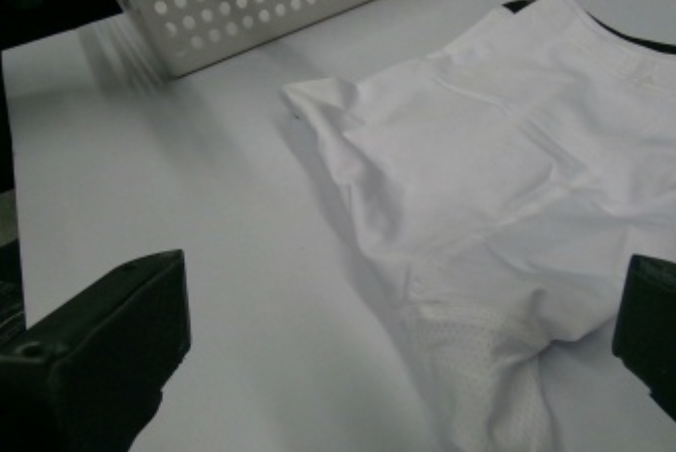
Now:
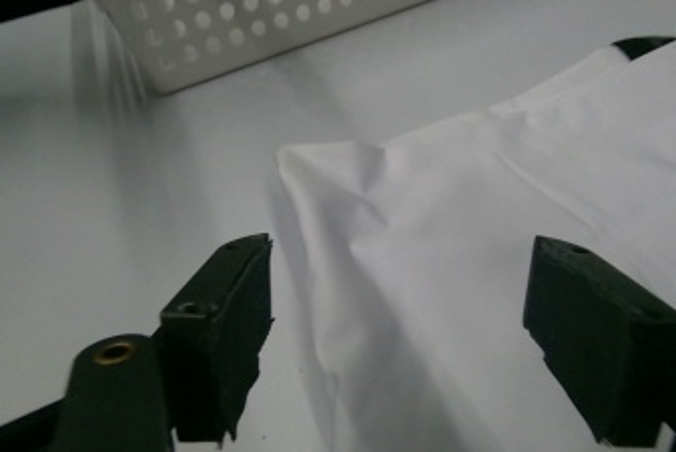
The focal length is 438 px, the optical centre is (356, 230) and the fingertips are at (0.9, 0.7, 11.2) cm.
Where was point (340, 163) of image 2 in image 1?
[327, 92]
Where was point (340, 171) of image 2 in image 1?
[328, 96]
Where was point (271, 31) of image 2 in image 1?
[257, 24]
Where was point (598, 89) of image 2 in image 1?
[496, 33]
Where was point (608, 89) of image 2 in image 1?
[503, 32]
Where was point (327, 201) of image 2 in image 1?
[324, 110]
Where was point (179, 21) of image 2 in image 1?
[189, 17]
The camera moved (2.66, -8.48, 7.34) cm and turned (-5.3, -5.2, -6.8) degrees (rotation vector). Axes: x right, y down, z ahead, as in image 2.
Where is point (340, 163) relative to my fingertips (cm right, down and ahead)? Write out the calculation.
In image 1: (327, 92)
Lens distortion: small
With the camera's turn undone = (327, 92) rotated by (5.3, 5.2, 6.8) degrees = (386, 46)
Parallax in y = 46 - 163 = -117 px
Pixels from centre = 46 - 230 = -184 px
Depth = (focal length * move down - pixels from centre * move ahead) / parallax = (438 * (-8.48) - (-184) * 7.34) / (-117) = (-3714.24 - (-1350.56)) / (-117) = -2363.68 / (-117) = 20.2 cm
Right of the camera = (x - centre x) * depth / focal length = (340 - 356) * 20.2 / 438 = -0.7 cm
Down from the camera = (y - centre y) * depth / focal length = (163 - 230) * 20.2 / 438 = -3.1 cm
From the fingertips = (right, down, depth) - fingertips = (-0.7, -3.1, 20.2) - (0.9, 0.7, 11.2) = (-1.6, -3.8, 9.0) cm
Between the fingers? no
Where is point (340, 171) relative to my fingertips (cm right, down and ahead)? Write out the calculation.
In image 1: (328, 96)
Lens distortion: small
With the camera's turn undone = (328, 96) rotated by (5.3, 5.2, 6.8) degrees = (387, 50)
Parallax in y = 50 - 171 = -121 px
Pixels from centre = 50 - 230 = -180 px
Depth = (focal length * move down - pixels from centre * move ahead) / parallax = (438 * (-8.48) - (-180) * 7.34) / (-121) = (-3714.24 - (-1321.2)) / (-121) = -2393.04 / (-121) = 19.8 cm
Right of the camera = (x - centre x) * depth / focal length = (340 - 356) * 19.8 / 438 = -0.7 cm
Down from the camera = (y - centre y) * depth / focal length = (171 - 230) * 19.8 / 438 = -2.7 cm
From the fingertips = (right, down, depth) - fingertips = (-0.7, -2.7, 19.8) - (0.9, 0.7, 11.2) = (-1.6, -3.4, 8.6) cm
Between the fingers? no
